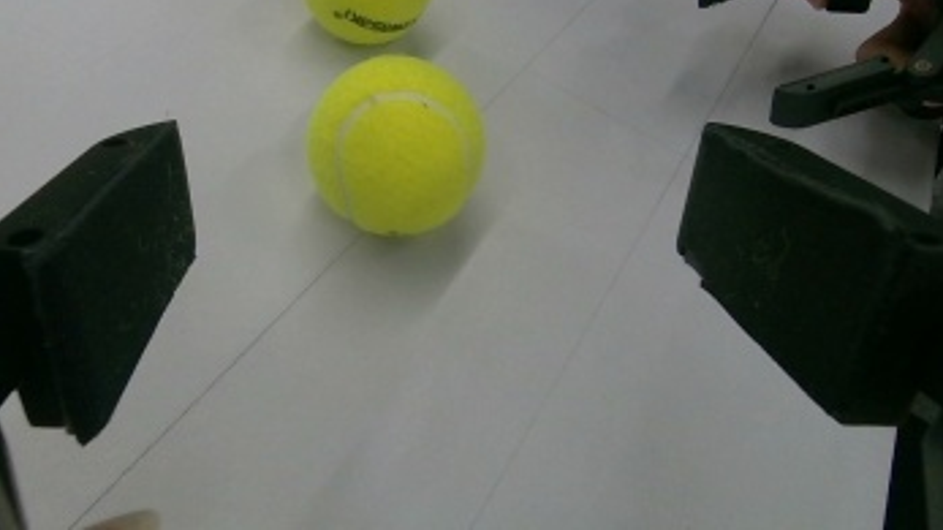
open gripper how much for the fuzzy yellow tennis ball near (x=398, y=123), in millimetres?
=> Around 62 millimetres.
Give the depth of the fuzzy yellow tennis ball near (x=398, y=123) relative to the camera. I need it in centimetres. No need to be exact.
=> Around 19 centimetres.
